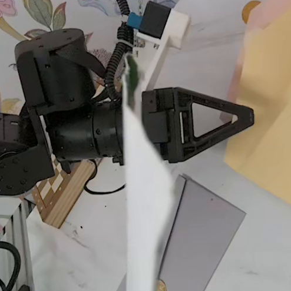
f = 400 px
Question: what depth is pixel (30, 140) at
Tell me briefly.
Answer: Roughly 389 mm from the viewpoint.

Question: the depth at pixel (280, 5)? Tell me briefly.
Answer: Roughly 422 mm from the viewpoint.

Question: Give me the range from the camera to pixel (57, 153). Tell me briefly.
Answer: Approximately 396 mm.

Question: Say which is nearer to the lens: pixel (63, 261) or pixel (222, 133). Tell me briefly.
Answer: Closer: pixel (222, 133)

